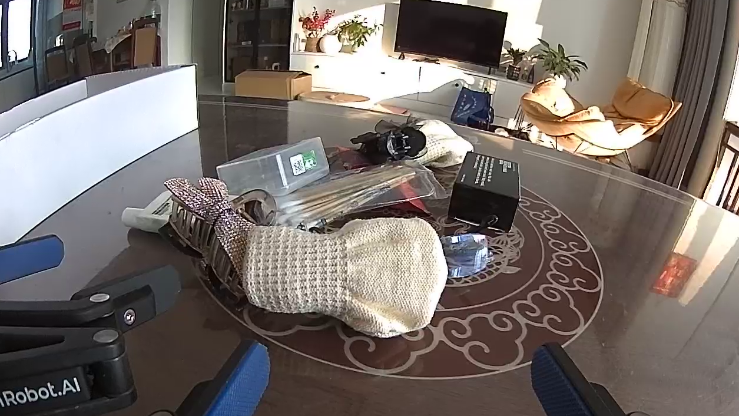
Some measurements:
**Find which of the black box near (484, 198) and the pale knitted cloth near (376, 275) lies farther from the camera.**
the black box

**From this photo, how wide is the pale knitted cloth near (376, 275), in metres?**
0.047 metres

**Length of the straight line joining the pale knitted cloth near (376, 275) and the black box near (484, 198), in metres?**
0.161 metres

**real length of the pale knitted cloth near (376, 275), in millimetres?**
101 millimetres

